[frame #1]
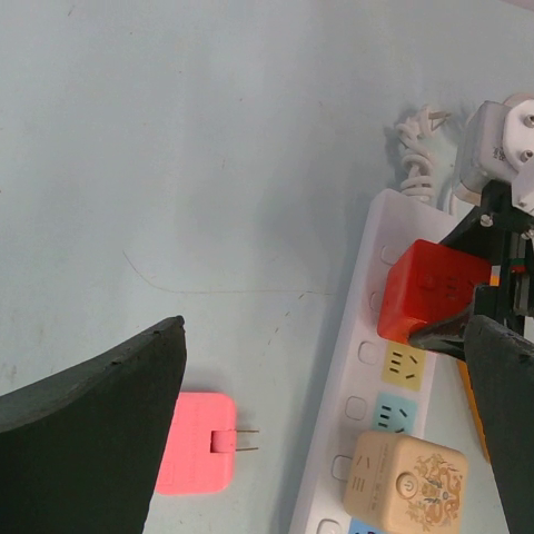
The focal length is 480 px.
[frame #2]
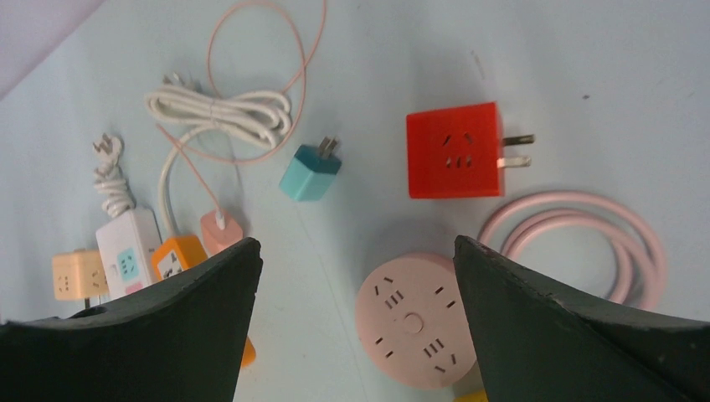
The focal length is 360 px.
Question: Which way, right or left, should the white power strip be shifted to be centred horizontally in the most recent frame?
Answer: Right.

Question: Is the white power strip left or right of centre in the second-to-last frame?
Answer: Right.

